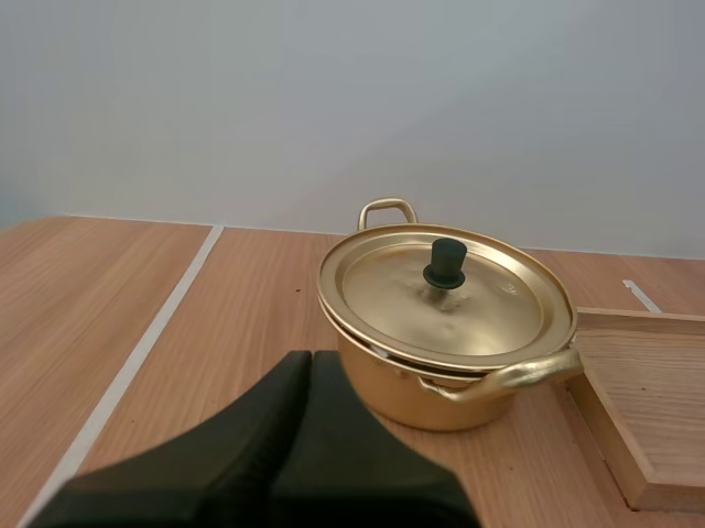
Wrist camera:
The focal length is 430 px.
1. I'd like to know the distance between the black knob located at x=445, y=262 and the point at x=60, y=393. Reply in plain English. If it isn't there, say "unknown".
The point at x=60, y=393 lies at a distance from the black knob located at x=445, y=262 of about 26.3 centimetres.
